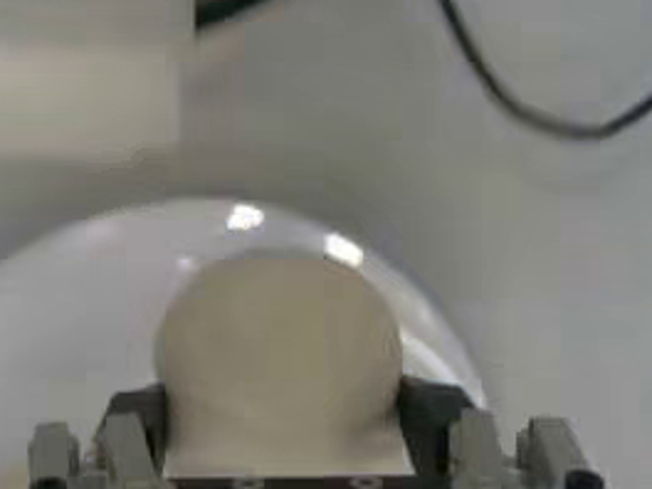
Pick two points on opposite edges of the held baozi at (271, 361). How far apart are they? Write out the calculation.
Real size ≈ 6.8 cm
Edge pixels: (156, 364), (401, 359)
Size in the image = √((401 - 156)² + (364 - 359)²) = 245 px
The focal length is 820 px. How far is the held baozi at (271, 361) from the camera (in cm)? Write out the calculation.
Distance = focal length · real size / size in the image = 820 · 6.8 / 245 = 22.8 cm
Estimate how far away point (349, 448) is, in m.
0.221
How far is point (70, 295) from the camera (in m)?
0.380
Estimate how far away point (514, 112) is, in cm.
43.8
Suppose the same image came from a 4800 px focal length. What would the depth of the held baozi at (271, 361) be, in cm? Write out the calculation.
Distance = focal length · real size / size in the image = 4800 · 6.8 / 245 = 133.2 cm
